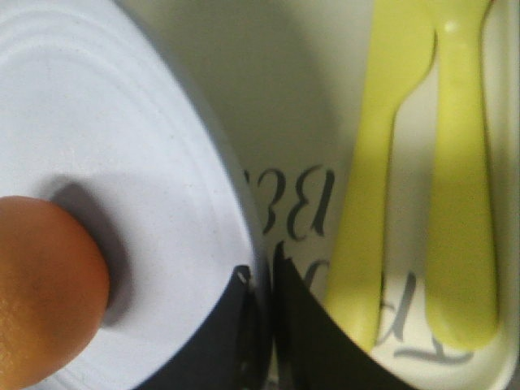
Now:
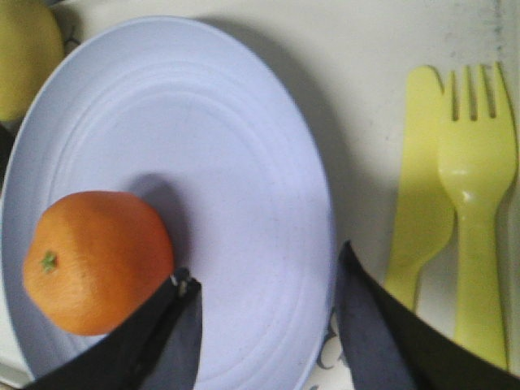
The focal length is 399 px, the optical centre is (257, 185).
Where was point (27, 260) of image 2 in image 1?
out of view
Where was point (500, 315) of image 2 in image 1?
[484, 144]
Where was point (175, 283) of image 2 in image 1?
on the gripper
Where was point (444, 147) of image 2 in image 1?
out of view
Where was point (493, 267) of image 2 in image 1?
[477, 90]
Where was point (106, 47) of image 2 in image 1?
out of view
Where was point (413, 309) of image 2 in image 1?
[388, 153]
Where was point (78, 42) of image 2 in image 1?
out of view
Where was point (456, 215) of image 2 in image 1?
[436, 38]
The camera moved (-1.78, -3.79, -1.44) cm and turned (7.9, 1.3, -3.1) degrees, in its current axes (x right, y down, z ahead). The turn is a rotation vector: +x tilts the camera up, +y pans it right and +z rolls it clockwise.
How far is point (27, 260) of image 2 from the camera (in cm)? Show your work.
Match in image 1: out of view, so can't triangulate
Estimated depth ≈ 19.0 cm
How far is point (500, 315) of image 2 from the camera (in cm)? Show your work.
Match in image 1: (484, 144)
Lens distortion: small
Corrected for the turn = (484, 144) rotated by (-7.9, -1.3, 3.1) degrees = (472, 211)
Parallax in y = 211 − 315 = -104 px
Pixels from centre = 211 − 185 = 26 px
Depth = (focal length × move down − pixels from centre × move ahead) ÷ parallax = (399 × (-3.79) − 26 × (-1.44)) ÷ (-104) = (-1512.21 − (-37.44)) ÷ (-104) = -1474.77 ÷ (-104) = 14.2 cm
